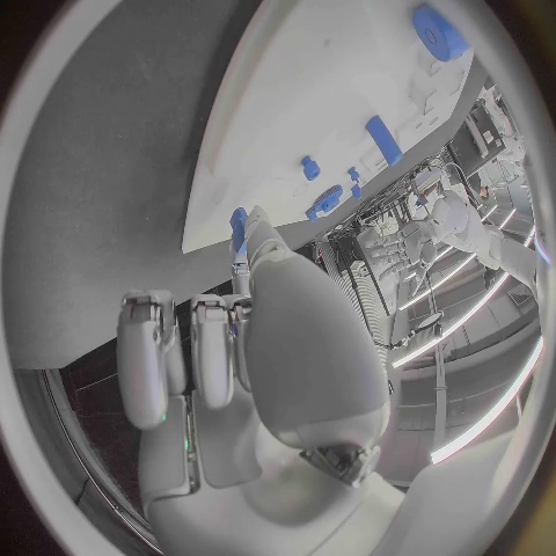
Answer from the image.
(1) How far off is the spot at pixel (225, 217) from whoever took this picture? A rough figure will do. Don't use digits.
Solution: sixteen centimetres
(2) Is the spot at pixel (198, 145) nearer to the camera than the spot at pixel (405, 371), or the other way round?
Solution: the spot at pixel (198, 145)
(3) Less than 20 centimetres from the camera: is that where the spot at pixel (295, 238) is? Answer yes or no.
Solution: no
(4) The spot at pixel (218, 188) or the spot at pixel (317, 108), which one's closer?
Solution: the spot at pixel (317, 108)
(5) Can you estimate how far the spot at pixel (225, 217) is from the spot at pixel (295, 238)? A rough figure will do. Don't use digits.
Solution: thirty-five centimetres
(6) Find the depth of the spot at pixel (251, 143). A rough figure will do. Don't use digits.
Solution: eight centimetres
(7) Now find how far the spot at pixel (251, 143) is from the spot at pixel (198, 145). A rough figure will do. Don't use digits.
Solution: four centimetres
